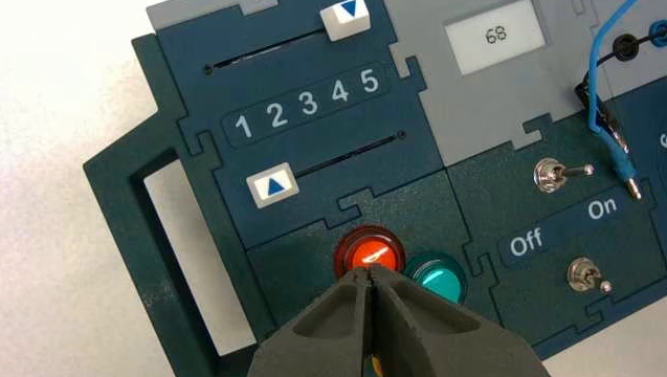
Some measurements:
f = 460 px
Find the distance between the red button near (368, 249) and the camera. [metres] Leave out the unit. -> 0.199
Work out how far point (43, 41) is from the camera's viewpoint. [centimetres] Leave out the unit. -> 26.4
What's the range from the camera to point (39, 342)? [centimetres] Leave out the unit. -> 26.0
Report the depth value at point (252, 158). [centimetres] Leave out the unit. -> 19.9
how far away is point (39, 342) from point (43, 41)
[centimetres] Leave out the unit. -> 17.5
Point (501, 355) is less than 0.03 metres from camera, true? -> No
